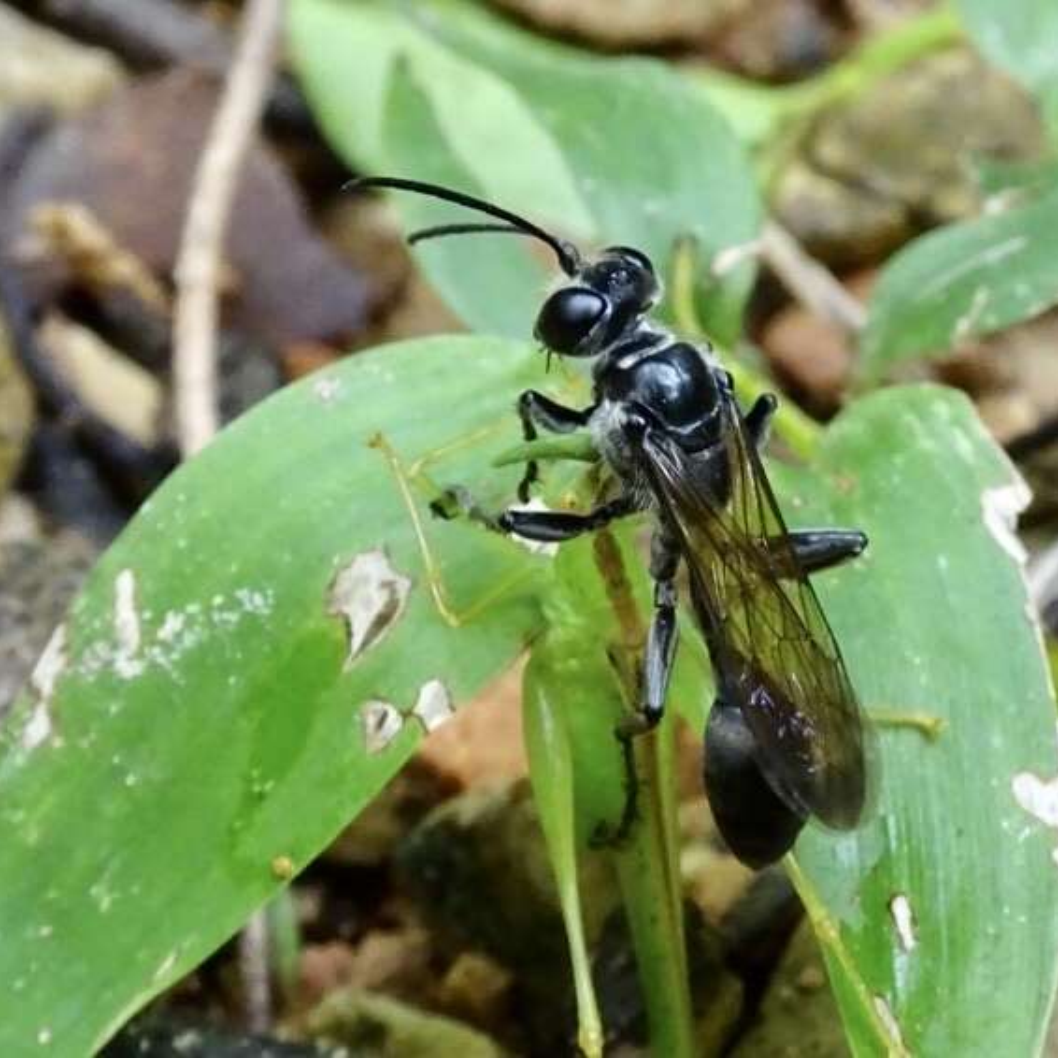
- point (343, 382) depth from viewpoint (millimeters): 112
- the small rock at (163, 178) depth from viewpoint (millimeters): 157
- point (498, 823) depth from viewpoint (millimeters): 123
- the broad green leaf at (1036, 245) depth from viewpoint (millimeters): 133
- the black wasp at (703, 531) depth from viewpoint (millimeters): 108
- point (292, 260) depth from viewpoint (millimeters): 157
